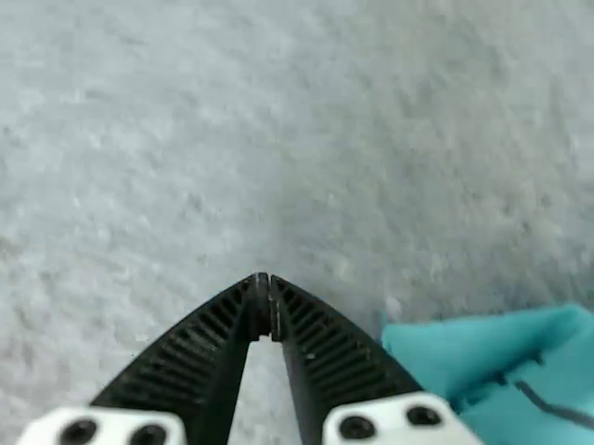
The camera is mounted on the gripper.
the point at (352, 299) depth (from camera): 0.149 meters.
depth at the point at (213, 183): 0.148 meters.
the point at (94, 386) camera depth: 0.149 meters.
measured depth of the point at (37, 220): 0.149 meters.
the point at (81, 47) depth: 0.148 meters.
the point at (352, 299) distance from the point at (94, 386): 0.096 meters.
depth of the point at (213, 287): 0.149 meters.
